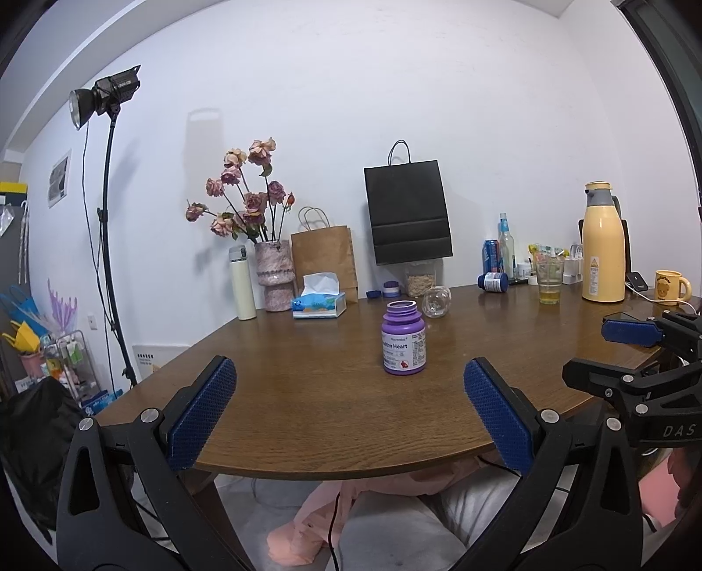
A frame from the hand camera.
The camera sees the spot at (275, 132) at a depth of 90.1 cm.
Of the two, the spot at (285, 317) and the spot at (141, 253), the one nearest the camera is the spot at (285, 317).
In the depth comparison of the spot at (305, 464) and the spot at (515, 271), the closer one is the spot at (305, 464).
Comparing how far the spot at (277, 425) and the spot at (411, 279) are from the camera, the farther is the spot at (411, 279).
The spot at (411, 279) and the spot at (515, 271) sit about 43.1 cm from each other.
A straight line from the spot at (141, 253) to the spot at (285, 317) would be 81.5 cm long.
